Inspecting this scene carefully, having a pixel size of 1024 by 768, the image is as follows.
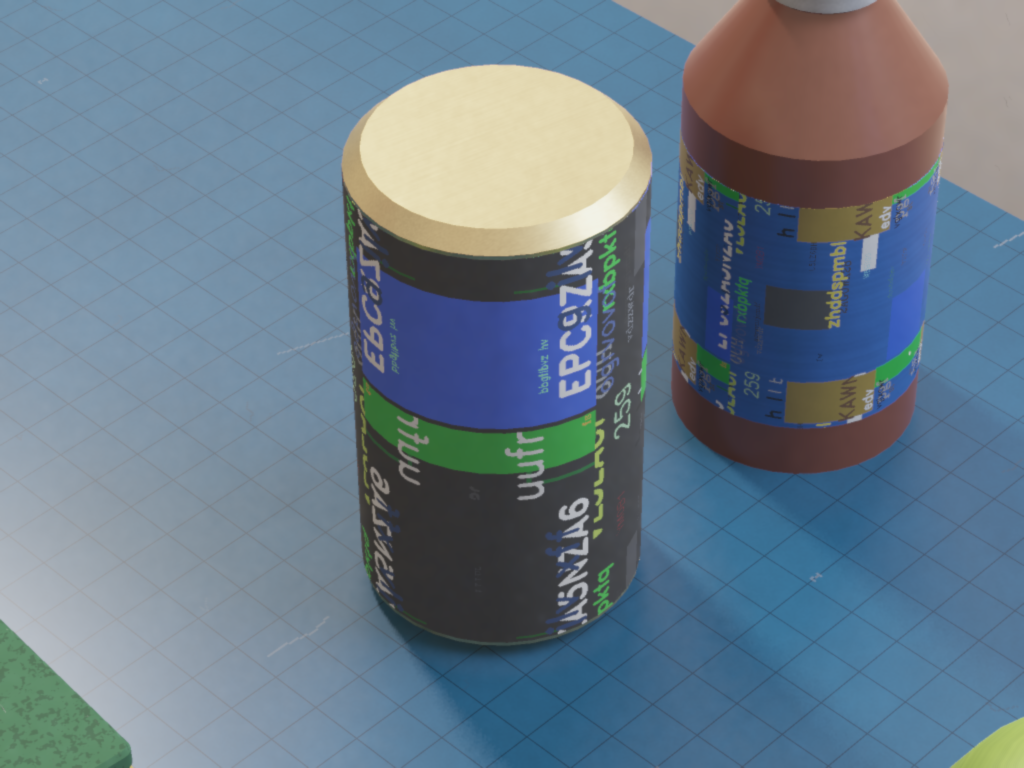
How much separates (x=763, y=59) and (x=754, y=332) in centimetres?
7.0

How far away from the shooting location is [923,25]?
3.370ft

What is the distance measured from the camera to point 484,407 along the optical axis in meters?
0.650

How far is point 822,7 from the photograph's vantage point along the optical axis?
676 mm

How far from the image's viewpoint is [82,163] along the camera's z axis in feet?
2.768

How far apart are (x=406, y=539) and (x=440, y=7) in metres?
0.260

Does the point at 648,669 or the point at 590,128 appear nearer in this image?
the point at 590,128

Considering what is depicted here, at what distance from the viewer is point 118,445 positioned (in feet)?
2.480

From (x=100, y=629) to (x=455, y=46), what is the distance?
249mm

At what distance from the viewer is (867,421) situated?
0.741 metres

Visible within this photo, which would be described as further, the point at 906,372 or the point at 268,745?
the point at 906,372

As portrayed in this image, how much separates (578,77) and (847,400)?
17.9cm

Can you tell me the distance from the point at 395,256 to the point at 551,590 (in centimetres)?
9.8

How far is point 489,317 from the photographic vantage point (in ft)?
2.079

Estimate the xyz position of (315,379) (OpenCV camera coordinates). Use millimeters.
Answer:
(-50, -1, 774)

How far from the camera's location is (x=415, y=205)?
629mm

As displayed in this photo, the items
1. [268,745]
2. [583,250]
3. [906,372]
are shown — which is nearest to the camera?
[583,250]

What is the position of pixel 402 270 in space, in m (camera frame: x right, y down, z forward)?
(-0.023, -0.024, 0.633)

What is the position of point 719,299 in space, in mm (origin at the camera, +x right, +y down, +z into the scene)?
(49, -20, 722)

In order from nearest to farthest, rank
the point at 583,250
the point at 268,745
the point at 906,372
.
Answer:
the point at 583,250 → the point at 268,745 → the point at 906,372

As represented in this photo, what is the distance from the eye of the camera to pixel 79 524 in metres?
0.735

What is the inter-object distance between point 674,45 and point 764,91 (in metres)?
0.203

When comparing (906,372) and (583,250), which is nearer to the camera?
(583,250)
